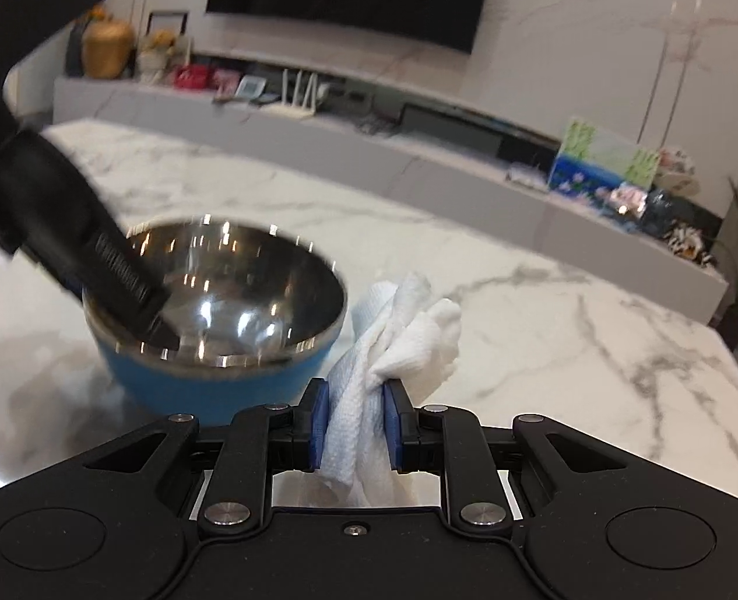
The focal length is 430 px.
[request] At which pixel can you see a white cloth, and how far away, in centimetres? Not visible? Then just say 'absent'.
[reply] <394, 341>, 14.2 cm
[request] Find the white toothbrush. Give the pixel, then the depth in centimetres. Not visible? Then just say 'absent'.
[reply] absent
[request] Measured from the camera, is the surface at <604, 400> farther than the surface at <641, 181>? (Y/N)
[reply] N
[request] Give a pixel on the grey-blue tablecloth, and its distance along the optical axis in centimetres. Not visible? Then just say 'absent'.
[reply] absent
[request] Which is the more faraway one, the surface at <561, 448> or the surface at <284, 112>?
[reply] surface at <284, 112>
